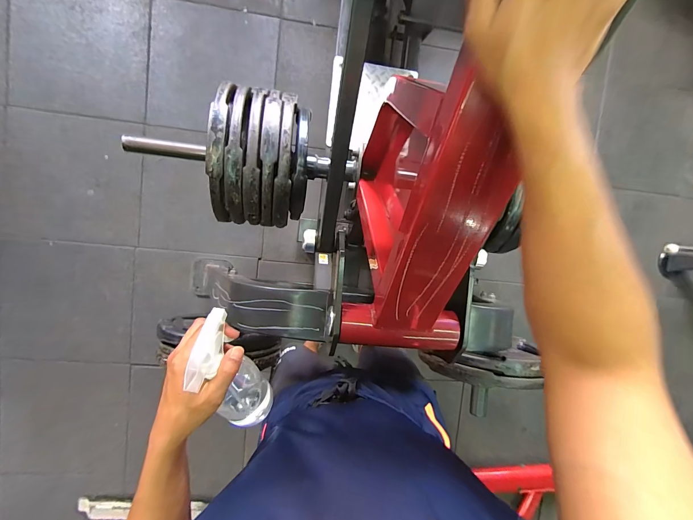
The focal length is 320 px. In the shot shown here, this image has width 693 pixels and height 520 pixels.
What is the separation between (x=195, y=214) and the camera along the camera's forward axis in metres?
1.37

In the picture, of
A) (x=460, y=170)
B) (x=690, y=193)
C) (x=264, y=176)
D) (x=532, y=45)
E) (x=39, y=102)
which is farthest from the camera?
(x=690, y=193)

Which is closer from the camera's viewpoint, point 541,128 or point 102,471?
point 541,128

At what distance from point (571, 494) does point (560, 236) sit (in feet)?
0.60

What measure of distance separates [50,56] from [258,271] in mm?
1082

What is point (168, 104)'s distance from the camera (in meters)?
1.29

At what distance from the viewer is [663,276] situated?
5.199 ft

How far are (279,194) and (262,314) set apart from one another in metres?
0.31

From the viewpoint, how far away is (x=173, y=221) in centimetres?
133.5

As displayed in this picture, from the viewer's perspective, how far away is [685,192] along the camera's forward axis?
1.48 meters

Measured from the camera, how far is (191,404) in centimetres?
34.6

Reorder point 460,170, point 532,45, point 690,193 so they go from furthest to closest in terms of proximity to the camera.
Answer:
1. point 690,193
2. point 460,170
3. point 532,45

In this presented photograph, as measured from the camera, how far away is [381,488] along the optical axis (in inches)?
10.03

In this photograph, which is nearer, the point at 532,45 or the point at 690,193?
the point at 532,45

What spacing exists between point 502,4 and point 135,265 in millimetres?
1392

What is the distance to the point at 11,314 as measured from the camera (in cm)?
116.5

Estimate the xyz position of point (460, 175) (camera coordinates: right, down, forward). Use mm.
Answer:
(123, -91, 345)

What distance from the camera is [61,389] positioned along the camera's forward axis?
46.90 inches

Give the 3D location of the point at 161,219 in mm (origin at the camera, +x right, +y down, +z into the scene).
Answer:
(-757, -164, 1306)

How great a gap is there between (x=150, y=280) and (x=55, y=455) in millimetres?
711

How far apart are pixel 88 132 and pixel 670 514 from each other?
5.398 feet

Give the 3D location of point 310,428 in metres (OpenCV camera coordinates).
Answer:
(-0.043, 0.202, 0.384)

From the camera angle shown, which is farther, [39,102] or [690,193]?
[690,193]
